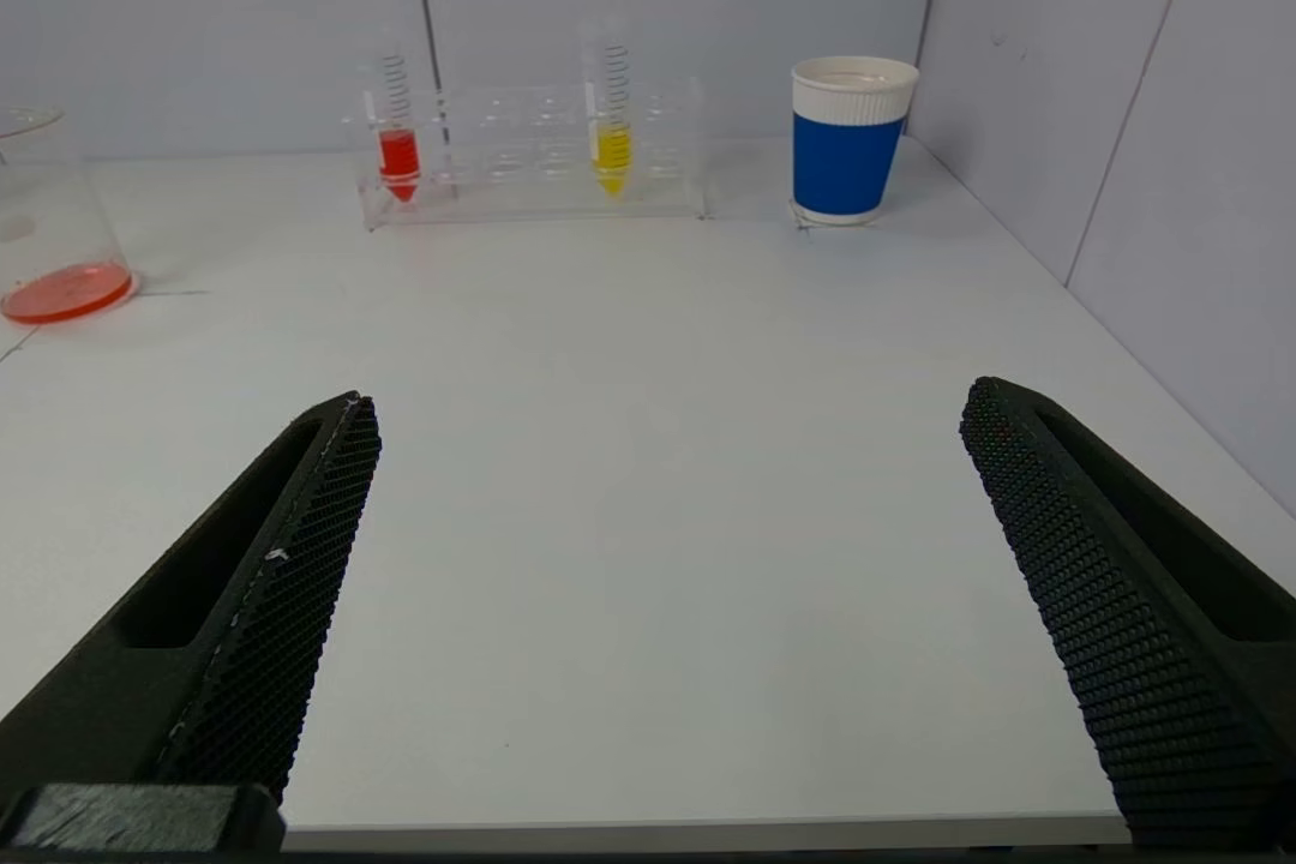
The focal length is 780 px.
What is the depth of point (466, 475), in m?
0.33
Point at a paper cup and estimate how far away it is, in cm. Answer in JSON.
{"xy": [852, 91], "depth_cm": 45.7}
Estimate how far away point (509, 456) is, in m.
0.34
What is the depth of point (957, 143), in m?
0.58
